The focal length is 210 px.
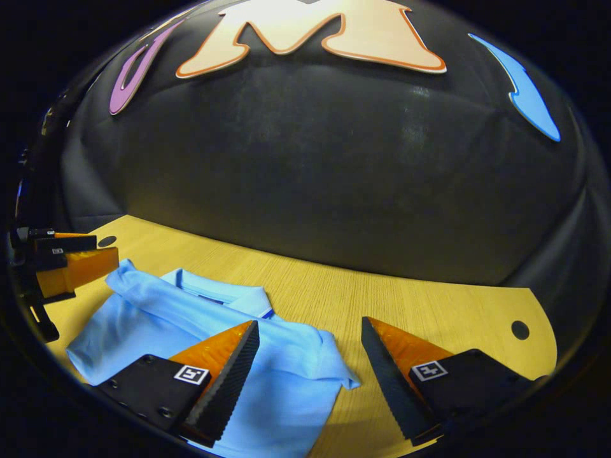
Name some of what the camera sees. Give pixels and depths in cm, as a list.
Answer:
- tabletop [413, 306]: 23.8 cm
- shirt [191, 318]: 19.6 cm

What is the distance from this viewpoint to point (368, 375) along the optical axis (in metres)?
0.14

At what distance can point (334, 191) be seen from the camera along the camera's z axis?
0.27 m

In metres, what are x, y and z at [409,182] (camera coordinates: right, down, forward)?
(0.137, -0.071, 0.239)

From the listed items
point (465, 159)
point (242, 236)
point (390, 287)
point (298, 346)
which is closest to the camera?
point (298, 346)

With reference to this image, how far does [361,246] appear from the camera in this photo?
30.2 centimetres

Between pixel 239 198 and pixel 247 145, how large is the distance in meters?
0.10

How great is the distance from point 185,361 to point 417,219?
307 mm

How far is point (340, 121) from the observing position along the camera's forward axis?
0.736 feet

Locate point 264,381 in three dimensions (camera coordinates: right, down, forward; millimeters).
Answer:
(-40, 158, 134)

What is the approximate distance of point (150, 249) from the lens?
0.33 meters

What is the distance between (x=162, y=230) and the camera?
0.40 m

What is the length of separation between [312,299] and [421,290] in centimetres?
17.4

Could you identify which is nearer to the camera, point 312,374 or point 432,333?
point 312,374

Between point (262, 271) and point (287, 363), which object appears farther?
point (262, 271)

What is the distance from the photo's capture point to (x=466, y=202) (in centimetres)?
22.8

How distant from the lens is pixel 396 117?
20.5 centimetres

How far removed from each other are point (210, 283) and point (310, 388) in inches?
8.03
